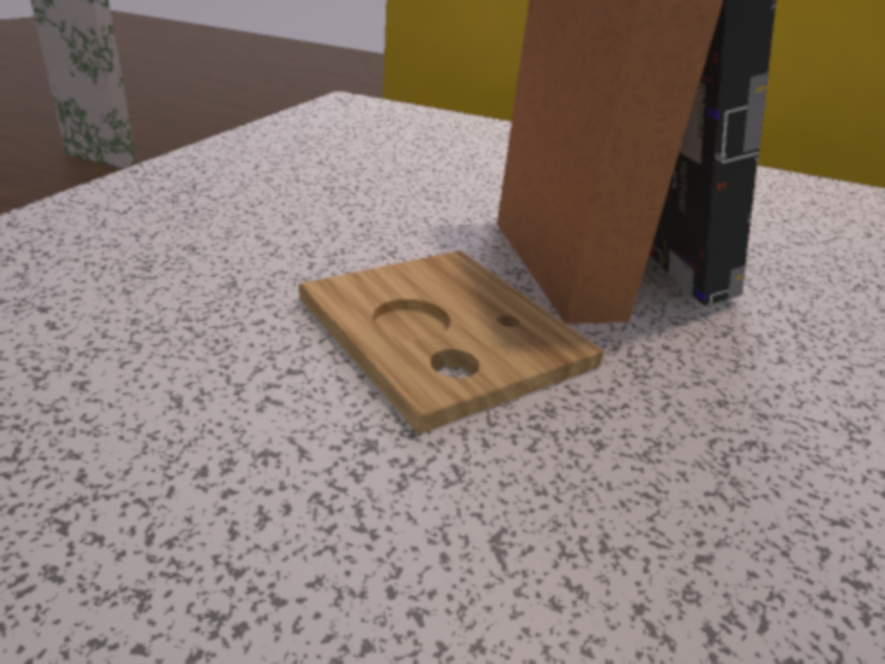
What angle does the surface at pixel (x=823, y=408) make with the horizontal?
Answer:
0 deg.
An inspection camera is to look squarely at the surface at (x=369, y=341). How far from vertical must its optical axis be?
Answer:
1 deg.
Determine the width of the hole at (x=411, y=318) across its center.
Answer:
3.2cm.
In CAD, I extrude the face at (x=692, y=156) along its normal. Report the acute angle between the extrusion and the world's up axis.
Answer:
74 deg.
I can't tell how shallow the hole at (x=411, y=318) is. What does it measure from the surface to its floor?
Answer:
0.5cm.
